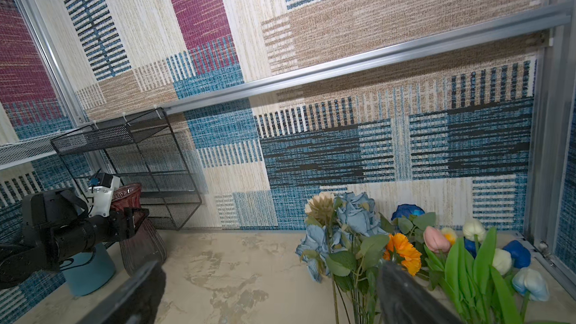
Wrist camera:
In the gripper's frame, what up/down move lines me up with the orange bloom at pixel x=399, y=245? 23.4cm down
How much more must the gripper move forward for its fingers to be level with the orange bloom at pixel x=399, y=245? 22.7cm
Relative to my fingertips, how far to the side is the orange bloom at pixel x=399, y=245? 22.8cm right
